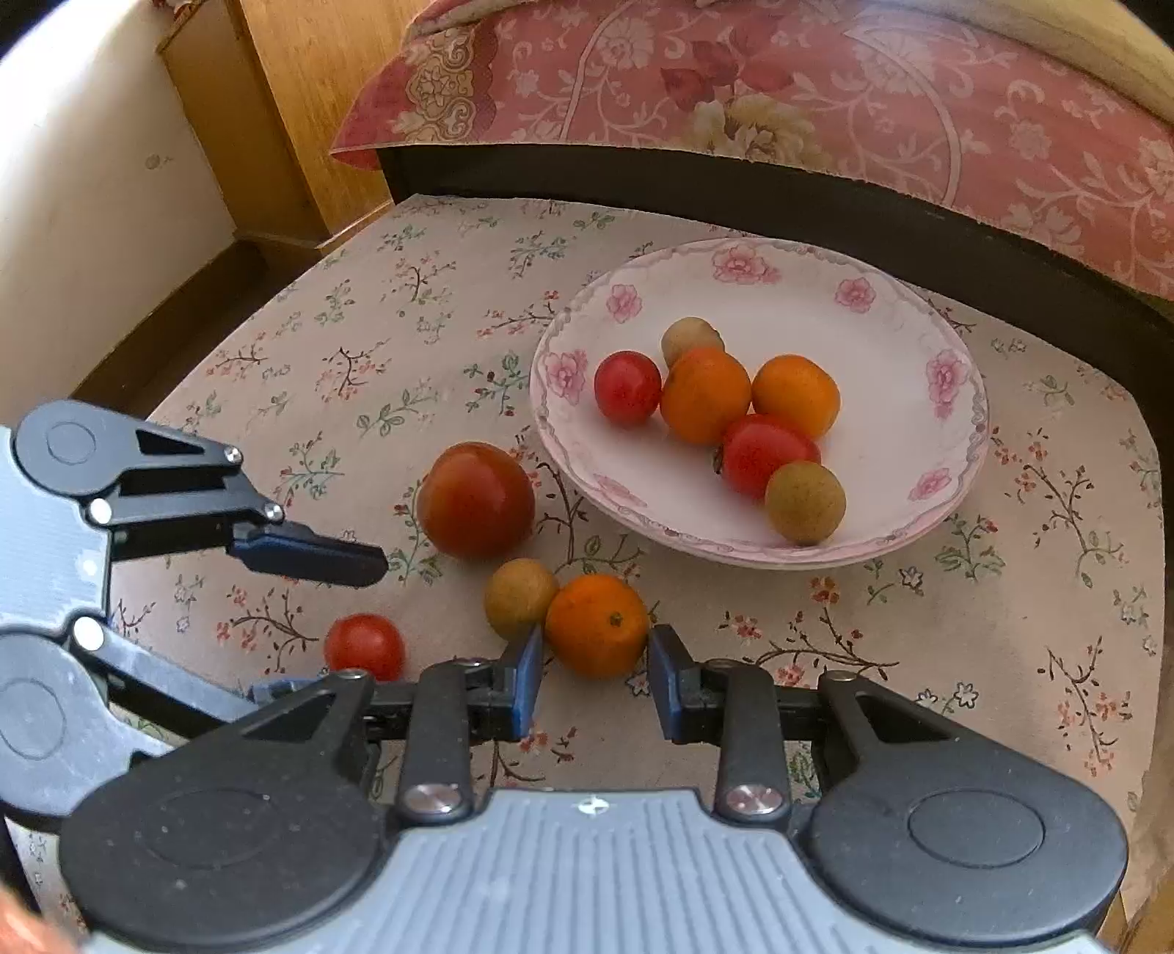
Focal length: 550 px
Prompt: The white plate at pixel [844, 323] stays put; if you carried the orange at pixel [596, 625] there, would you move it right or left across the image?
Options: right | left
Response: right

Prompt: Direction check: does moving the wooden cabinet at pixel [294, 109] to the big red-orange tomato at pixel [476, 499] mean going left or right in the image?
Options: left | right
Response: right

Prompt: Moving the wooden cabinet at pixel [294, 109] so it sits at the small yellow-brown fruit at pixel [520, 596]: farther from the camera, or closer to the camera?
Options: closer | farther
Response: closer

Prompt: in the photo, does the small red tomato at pixel [363, 647] have to go down or up to get to the wooden cabinet at pixel [294, 109]?
Options: down | up
Response: up

Prompt: To end up at the small red tomato at pixel [363, 647], should the white plate at pixel [844, 323] be nudged left or right?
Options: right | left
Response: left

Prompt: In the photo, is the wooden cabinet at pixel [294, 109] right or left of the small yellow-brown fruit at pixel [520, 596]?
Options: right | left
Response: left

